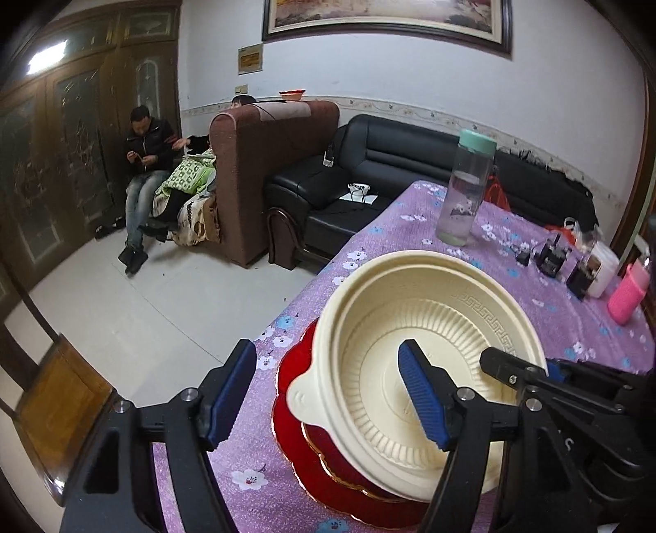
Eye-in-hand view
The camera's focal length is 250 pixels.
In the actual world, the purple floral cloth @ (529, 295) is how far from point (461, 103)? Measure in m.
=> Roughly 1.53 m.
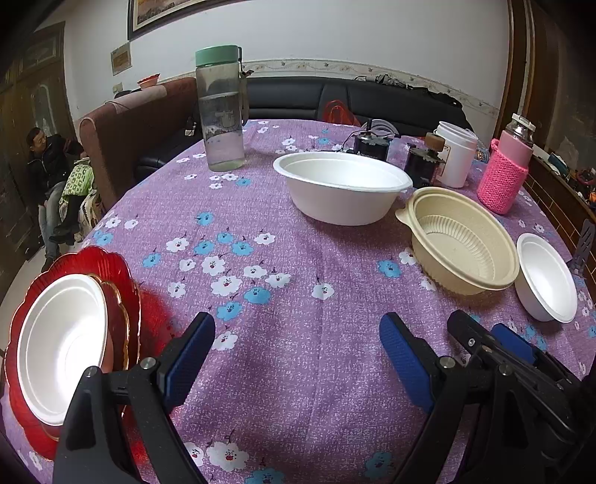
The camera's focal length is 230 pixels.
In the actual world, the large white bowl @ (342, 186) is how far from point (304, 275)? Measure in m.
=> Roughly 0.08 m.
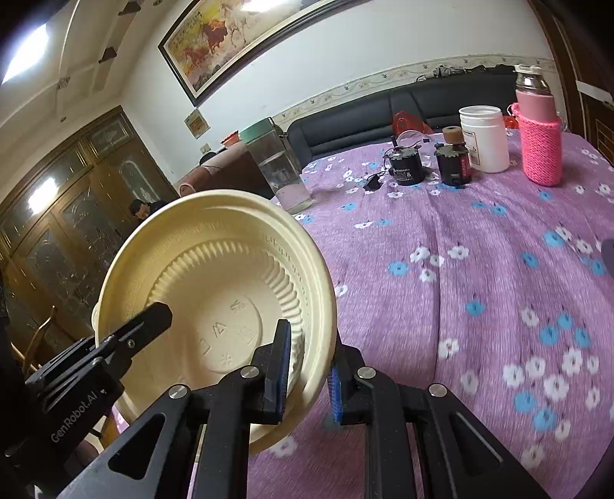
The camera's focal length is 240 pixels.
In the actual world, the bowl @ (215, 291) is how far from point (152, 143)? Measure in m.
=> Roughly 3.62 m.
